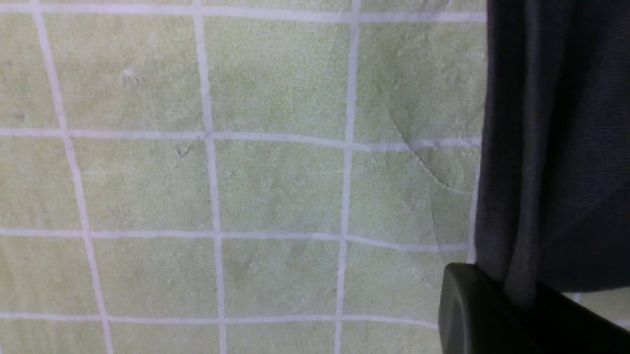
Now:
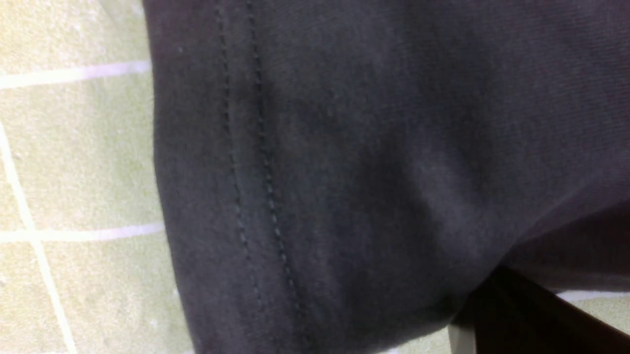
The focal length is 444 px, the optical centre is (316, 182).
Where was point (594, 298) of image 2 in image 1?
out of view
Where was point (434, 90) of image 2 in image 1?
out of view
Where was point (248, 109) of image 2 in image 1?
out of view
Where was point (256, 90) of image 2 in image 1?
out of view
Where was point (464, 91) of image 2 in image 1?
out of view
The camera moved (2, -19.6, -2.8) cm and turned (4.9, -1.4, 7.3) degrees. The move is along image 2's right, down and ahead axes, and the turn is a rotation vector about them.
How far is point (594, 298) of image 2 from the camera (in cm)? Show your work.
Match in image 1: out of view, so can't triangulate
Estimated depth ≈ 12.4 cm
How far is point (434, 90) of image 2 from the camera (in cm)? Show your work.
Match in image 1: out of view, so can't triangulate
Estimated depth ≈ 10.1 cm
